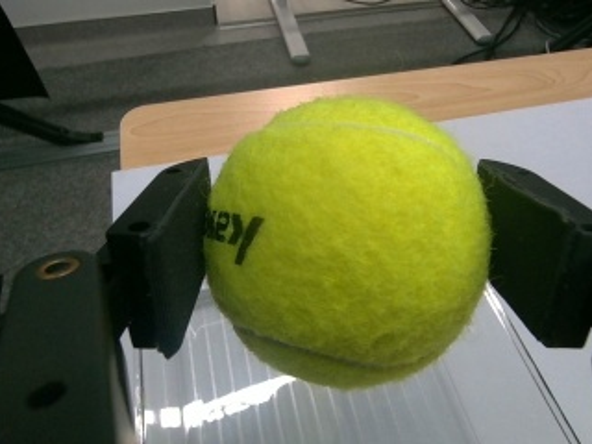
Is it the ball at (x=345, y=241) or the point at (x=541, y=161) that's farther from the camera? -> The point at (x=541, y=161)
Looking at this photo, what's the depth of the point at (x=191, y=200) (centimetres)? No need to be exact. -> 10 cm
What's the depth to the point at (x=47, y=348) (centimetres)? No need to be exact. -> 6 cm
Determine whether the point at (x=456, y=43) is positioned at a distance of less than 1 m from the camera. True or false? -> False
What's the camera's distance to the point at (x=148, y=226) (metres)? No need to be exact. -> 0.08 m
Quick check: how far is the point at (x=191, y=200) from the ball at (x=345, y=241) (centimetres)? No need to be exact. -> 4 cm
